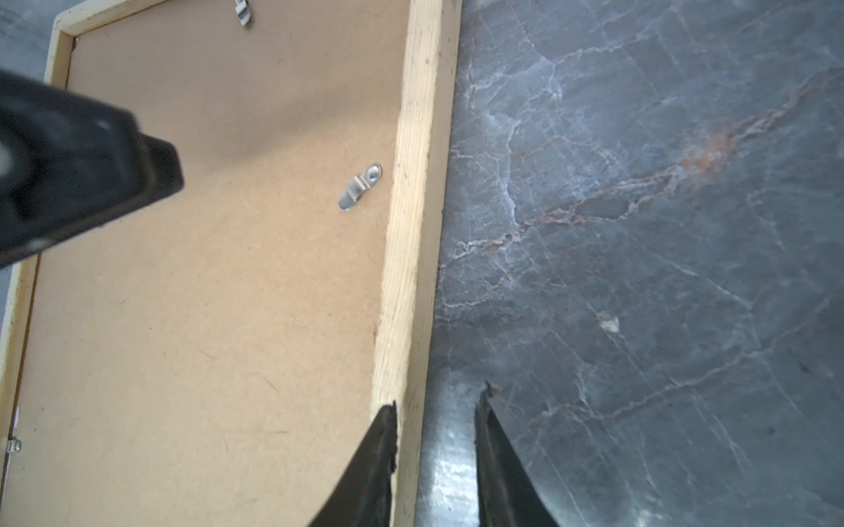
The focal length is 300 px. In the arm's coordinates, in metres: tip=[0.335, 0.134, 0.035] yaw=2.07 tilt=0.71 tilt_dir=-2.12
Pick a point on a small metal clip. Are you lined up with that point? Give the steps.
Small metal clip: pixel (361, 182)
Spot straight below the gripper: (455, 398)
Error right in the image ≈ -0.035 m
Error up in the image ≈ 0.083 m
Image right, in the arm's axes = (cos(yaw), sin(yaw)) = (cos(2.07), sin(2.07)) = (-0.479, 0.878)
Image up, in the arm's axes = (-sin(yaw), cos(yaw)) = (-0.878, -0.479)
Move = error right × image right + error up × image up = -0.035 × (-0.479, 0.878) + 0.083 × (-0.878, -0.479) = (-0.056, -0.070) m
Target = tip + move = (0.335, 0.134) + (-0.056, -0.070) = (0.279, 0.064) m
Length of the move = √((-0.056)² + (-0.070)²) = 0.090 m
Lined up (within 0.02 m)? 0.090 ≥ 0.02, so no
